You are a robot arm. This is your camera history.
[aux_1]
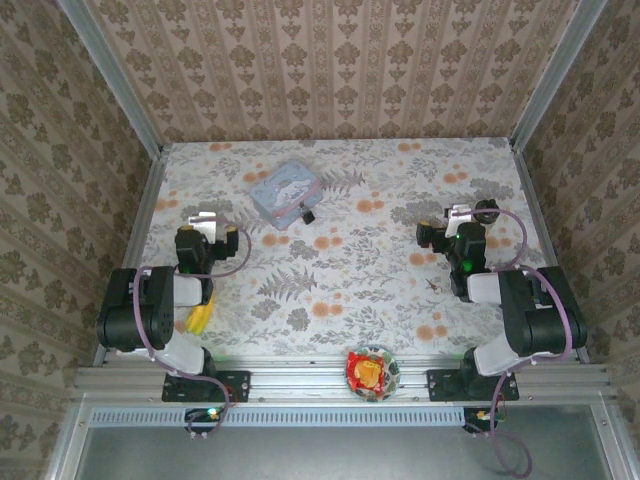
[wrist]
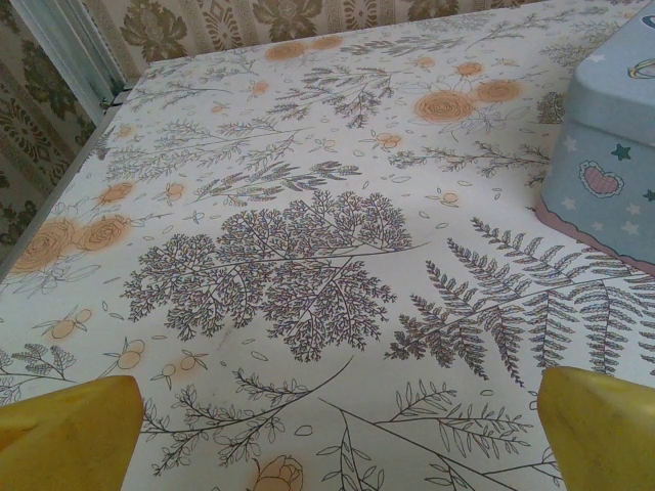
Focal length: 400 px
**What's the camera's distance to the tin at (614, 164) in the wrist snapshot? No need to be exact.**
6 inches.

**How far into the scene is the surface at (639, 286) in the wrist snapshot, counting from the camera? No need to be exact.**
7 inches.

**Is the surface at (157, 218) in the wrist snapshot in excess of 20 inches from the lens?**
No.

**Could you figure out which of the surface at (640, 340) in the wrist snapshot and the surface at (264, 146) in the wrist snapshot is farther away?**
The surface at (264, 146) in the wrist snapshot.

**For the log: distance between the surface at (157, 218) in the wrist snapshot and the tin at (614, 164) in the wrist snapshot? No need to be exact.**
10 inches.

